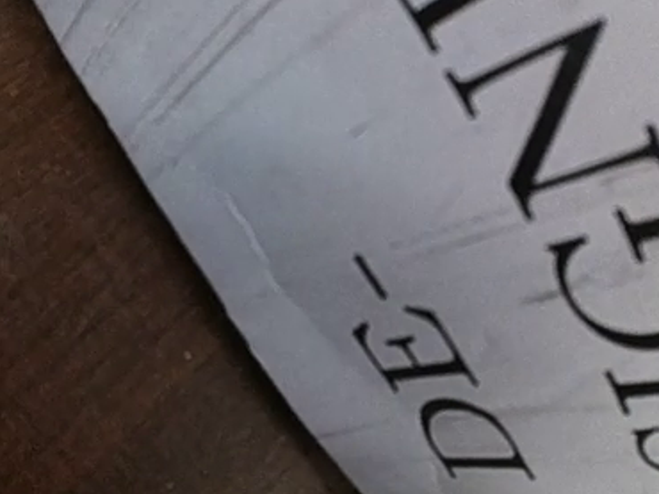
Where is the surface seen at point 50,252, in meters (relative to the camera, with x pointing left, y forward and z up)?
(0.043, 0.087, 0.000)

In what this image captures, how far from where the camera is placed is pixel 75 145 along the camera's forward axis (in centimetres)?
9.1

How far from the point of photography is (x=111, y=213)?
0.303ft

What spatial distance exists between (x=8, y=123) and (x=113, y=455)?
0.180 feet

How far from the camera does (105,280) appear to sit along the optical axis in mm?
90

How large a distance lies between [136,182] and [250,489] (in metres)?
0.055

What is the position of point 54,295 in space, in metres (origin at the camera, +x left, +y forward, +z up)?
(0.043, 0.086, -0.007)

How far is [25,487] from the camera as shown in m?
0.079

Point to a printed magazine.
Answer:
(599, 172)

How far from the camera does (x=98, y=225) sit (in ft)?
0.299

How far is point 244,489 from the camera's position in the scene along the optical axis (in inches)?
3.76

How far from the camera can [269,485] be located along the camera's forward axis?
98 millimetres

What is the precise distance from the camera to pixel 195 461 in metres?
0.093

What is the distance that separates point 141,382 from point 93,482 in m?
0.018
